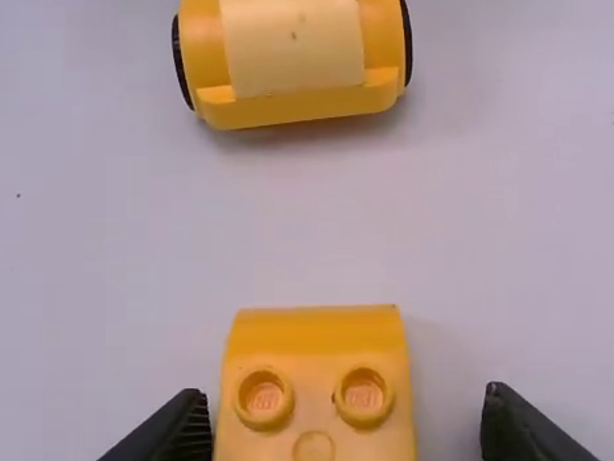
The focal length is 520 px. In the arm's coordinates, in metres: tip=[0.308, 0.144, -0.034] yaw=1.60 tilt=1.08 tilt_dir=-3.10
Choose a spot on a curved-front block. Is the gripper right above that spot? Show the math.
Curved-front block: at (313, 432)
Going straight down, the gripper lands at: (343, 415)
Gap right in the picture ≈ -0.004 m
Gap up in the picture ≈ -0.006 m
Picture right, in the arm's axes = (cos(yaw), sin(yaw)) = (cos(1.60), sin(1.60)) = (-0.029, 1.000)
Picture up, in the arm's axes = (-sin(yaw), cos(yaw)) = (-1.000, -0.029)
Move = gap right · picture right + gap up · picture up = -0.004 · (-0.029, 1.000) + (-0.006) · (-1.000, -0.029) = (0.006, -0.004) m
Goal = tip + move = (0.308, 0.144) + (0.006, -0.004) = (0.314, 0.140) m
Distance to move = √(0.006² + (-0.004)²) = 0.007 m
Lined up (within 0.02 m)? 0.007 < 0.02, so yes
